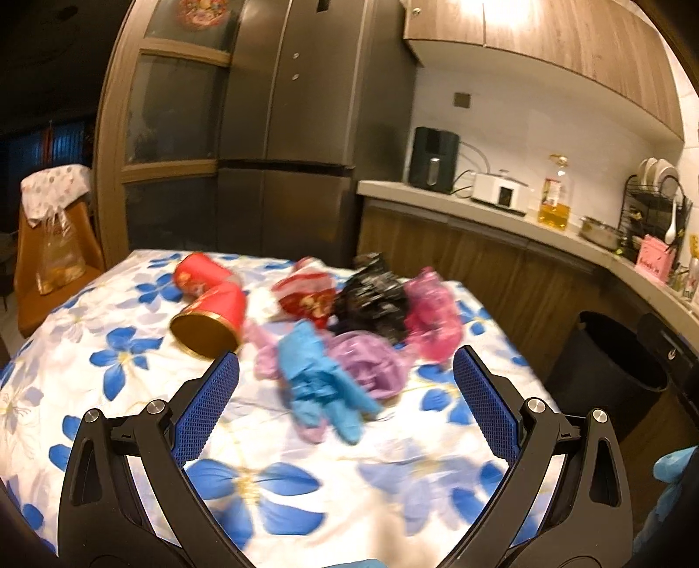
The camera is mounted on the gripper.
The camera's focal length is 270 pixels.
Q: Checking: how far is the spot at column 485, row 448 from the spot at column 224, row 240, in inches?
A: Roughly 52.6 inches in a straight line.
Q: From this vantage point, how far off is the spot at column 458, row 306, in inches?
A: Maybe 18.5 inches.
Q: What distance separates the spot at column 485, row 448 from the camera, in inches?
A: It's 7.2 inches away.
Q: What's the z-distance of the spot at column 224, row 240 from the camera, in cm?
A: It's about 123.6 centimetres away.
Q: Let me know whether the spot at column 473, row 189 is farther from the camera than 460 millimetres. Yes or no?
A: Yes.
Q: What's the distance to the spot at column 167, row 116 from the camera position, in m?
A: Roughly 0.832 metres.
